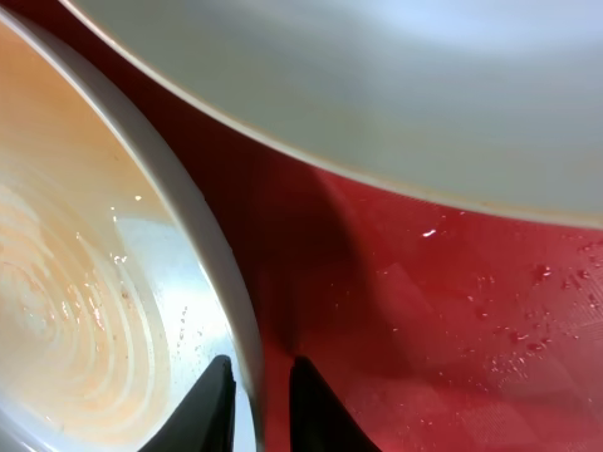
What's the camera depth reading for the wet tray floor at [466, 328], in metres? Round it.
0.09
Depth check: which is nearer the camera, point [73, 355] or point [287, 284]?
point [287, 284]
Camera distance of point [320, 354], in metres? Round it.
0.10
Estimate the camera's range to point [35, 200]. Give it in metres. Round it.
0.10
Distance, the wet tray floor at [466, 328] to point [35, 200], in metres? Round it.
0.11
